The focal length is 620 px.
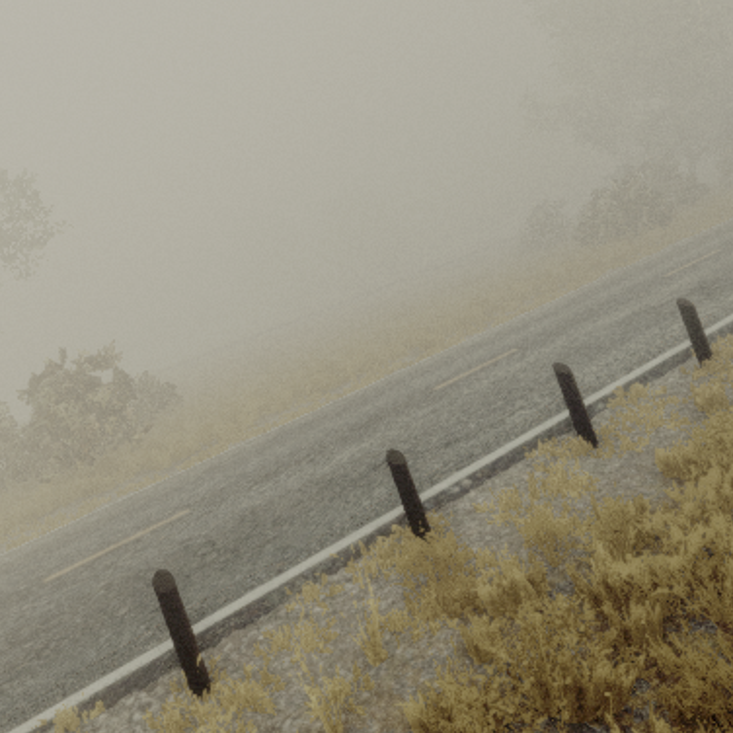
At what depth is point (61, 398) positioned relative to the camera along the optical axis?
16592 millimetres

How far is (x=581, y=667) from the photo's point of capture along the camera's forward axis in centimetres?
420

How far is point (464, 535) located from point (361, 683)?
7.47 ft

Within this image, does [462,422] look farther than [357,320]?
No

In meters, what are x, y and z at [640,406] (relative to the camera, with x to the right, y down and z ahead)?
(3.42, 0.44, 8.62)

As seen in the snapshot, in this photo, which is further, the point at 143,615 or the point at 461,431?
the point at 461,431

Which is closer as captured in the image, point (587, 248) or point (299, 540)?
point (299, 540)

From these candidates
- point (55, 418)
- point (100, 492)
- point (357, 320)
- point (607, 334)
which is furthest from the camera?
point (357, 320)

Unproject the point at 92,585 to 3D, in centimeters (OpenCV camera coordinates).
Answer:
(-360, 281, 815)

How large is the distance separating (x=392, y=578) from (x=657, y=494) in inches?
104

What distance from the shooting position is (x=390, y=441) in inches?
398

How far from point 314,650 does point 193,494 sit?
18.7 ft

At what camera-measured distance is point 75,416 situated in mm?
17415

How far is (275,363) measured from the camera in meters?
25.9

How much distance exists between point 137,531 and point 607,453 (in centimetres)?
684

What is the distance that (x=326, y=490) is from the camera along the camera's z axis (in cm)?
893

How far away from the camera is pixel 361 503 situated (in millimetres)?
8143

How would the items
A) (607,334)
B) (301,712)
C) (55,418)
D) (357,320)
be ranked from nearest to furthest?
(301,712) → (607,334) → (55,418) → (357,320)

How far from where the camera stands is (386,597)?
6.23 m

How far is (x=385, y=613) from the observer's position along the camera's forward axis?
598 centimetres

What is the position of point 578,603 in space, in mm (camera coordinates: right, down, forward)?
(1478, 1669, 5023)

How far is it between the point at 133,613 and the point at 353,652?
2937 mm

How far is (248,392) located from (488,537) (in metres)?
14.9
